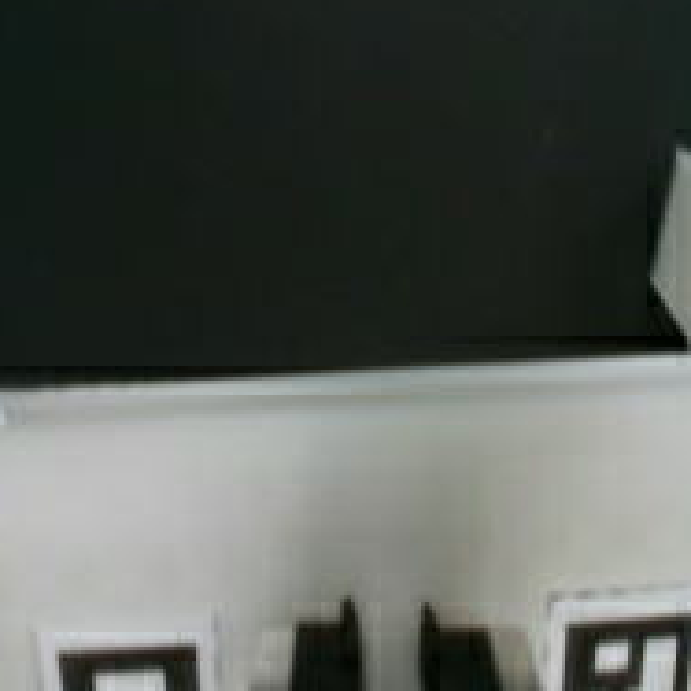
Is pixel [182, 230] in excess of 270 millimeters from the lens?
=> No.
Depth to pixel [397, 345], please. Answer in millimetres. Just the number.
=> 169
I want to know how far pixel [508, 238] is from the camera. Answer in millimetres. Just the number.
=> 159
